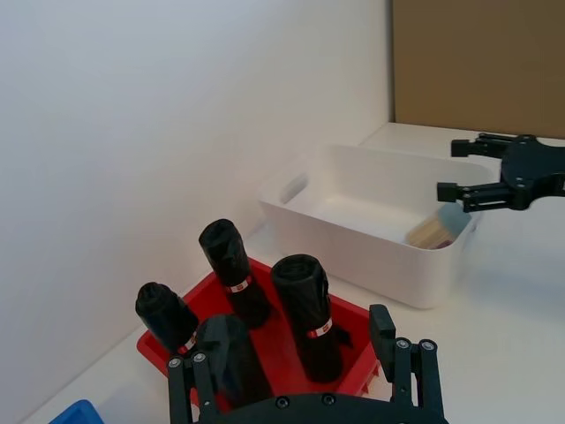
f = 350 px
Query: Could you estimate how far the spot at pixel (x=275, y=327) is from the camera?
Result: ~46.2 cm
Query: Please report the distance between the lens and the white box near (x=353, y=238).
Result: ~42.7 cm
